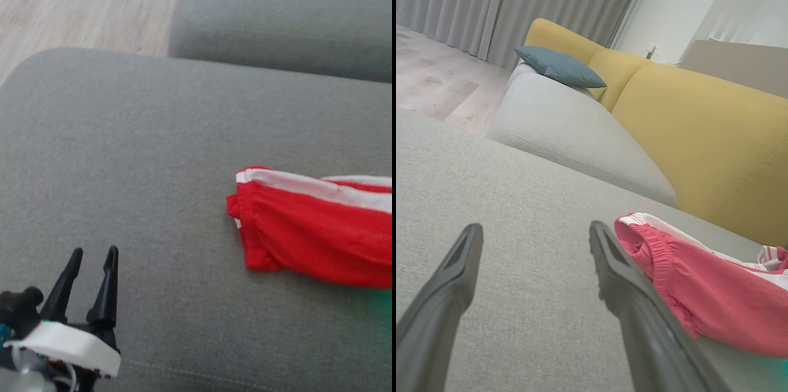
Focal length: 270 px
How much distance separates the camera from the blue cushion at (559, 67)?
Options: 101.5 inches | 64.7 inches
64.7 inches
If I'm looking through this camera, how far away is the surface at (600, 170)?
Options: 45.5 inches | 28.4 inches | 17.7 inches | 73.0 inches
28.4 inches
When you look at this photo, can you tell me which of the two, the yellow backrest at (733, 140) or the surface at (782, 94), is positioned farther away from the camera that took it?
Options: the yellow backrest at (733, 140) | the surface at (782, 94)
the surface at (782, 94)
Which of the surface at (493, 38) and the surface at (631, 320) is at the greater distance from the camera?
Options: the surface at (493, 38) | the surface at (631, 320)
the surface at (493, 38)
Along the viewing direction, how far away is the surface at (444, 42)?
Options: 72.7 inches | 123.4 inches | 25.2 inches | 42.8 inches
123.4 inches
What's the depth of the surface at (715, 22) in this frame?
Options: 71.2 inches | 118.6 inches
71.2 inches
